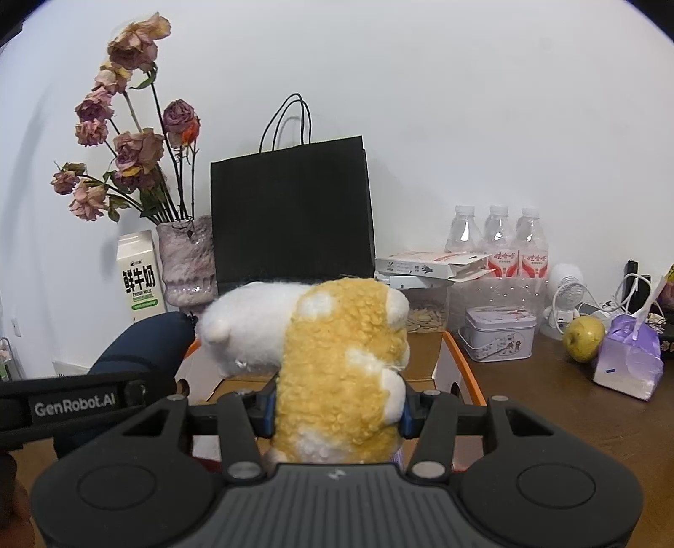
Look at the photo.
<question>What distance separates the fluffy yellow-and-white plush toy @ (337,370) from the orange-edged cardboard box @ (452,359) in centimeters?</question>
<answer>Roughly 25.4 centimetres in a straight line.</answer>
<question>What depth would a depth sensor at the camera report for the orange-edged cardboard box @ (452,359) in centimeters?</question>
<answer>32.3 centimetres, roughly.</answer>
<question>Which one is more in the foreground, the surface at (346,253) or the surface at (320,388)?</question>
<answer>The surface at (320,388) is closer.</answer>
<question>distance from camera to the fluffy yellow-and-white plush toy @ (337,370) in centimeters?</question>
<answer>I'd estimate 10.5 centimetres.</answer>
